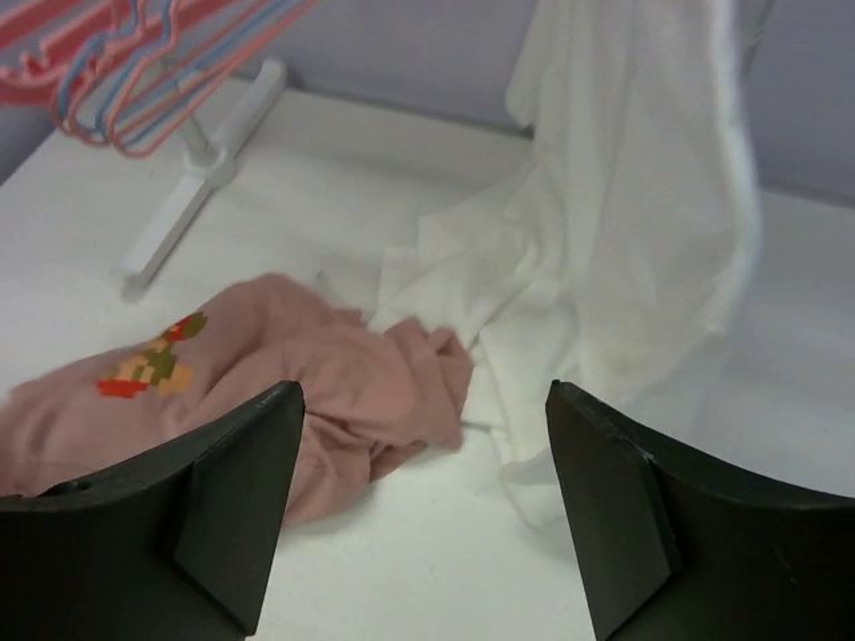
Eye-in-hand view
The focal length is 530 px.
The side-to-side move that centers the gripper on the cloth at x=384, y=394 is 3.5 cm left.
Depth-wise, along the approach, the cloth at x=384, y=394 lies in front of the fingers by 16.6 cm.
